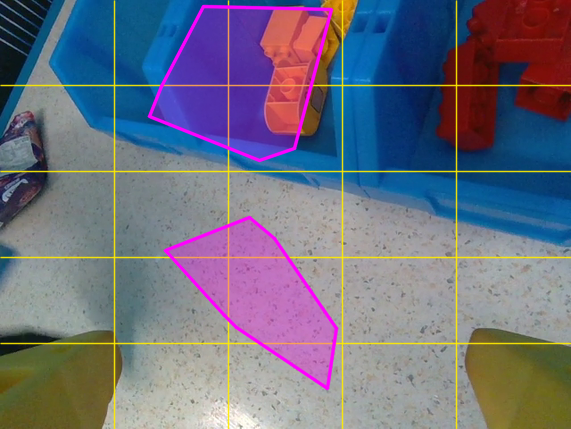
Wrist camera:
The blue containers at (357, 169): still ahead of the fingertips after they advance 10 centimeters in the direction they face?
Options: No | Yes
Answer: Yes
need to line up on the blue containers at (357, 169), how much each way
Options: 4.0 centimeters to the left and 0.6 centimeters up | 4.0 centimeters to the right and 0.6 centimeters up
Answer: 4.0 centimeters to the right and 0.6 centimeters up
